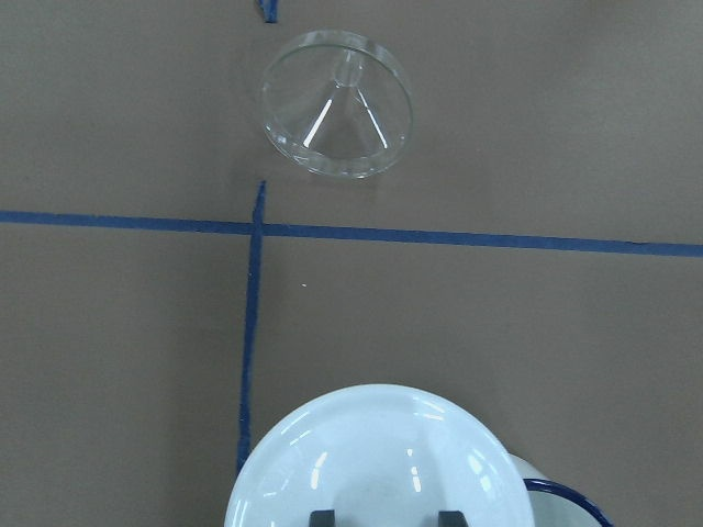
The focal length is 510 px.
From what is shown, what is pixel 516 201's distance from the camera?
410mm

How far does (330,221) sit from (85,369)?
227 mm

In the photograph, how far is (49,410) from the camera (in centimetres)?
40.2

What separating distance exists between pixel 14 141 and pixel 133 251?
0.14 meters

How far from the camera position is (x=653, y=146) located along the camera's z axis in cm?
41.3

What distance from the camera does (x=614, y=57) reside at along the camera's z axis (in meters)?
0.42

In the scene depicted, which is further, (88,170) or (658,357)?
(88,170)

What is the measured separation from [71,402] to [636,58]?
53.6 cm

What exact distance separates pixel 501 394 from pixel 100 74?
42.2cm

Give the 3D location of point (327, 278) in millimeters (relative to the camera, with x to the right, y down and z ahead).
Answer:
(-19, 9, 408)

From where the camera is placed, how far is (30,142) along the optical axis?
427mm

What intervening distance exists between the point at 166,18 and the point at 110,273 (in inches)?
8.78

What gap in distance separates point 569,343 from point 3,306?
17.80 inches

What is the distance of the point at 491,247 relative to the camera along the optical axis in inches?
16.03

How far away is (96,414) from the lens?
15.76 inches

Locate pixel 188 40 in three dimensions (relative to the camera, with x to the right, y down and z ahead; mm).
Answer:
(-139, -193, 434)

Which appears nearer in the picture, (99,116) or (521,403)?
(521,403)

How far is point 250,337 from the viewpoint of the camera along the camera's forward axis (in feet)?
1.33

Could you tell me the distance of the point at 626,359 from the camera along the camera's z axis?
39.5 centimetres

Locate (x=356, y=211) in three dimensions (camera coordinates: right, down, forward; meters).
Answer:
(0.003, -0.045, 0.413)
